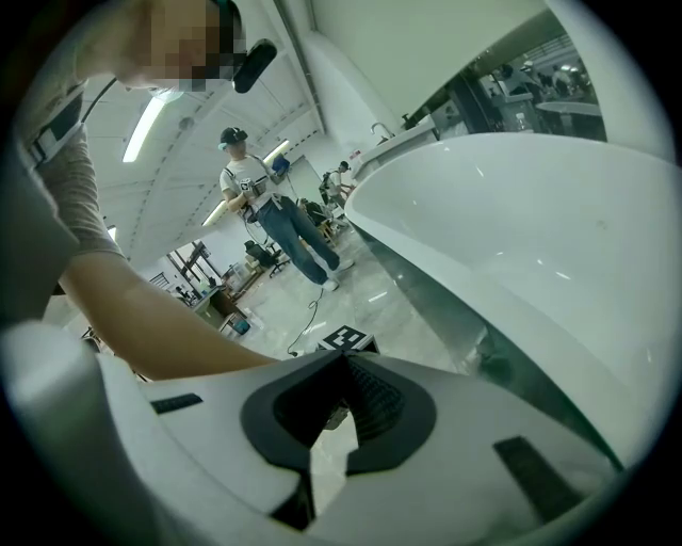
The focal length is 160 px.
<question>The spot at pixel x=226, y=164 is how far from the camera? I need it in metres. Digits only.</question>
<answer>2.83</answer>
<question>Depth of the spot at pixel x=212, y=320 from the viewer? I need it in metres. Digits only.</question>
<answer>2.12</answer>
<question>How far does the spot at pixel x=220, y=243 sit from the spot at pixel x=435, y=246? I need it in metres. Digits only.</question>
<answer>5.76</answer>
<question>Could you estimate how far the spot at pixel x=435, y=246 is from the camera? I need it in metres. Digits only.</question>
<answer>0.62</answer>
